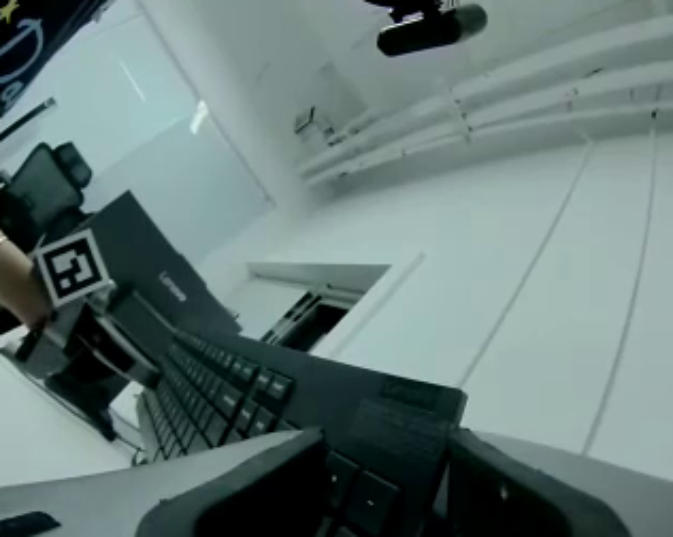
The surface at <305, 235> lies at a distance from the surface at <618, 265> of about 7.7ft.
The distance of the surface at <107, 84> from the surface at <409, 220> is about 9.8ft.
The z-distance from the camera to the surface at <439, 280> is 3.5ft.
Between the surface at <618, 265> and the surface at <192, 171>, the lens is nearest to the surface at <618, 265>.
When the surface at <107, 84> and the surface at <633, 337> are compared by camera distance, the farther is the surface at <107, 84>.
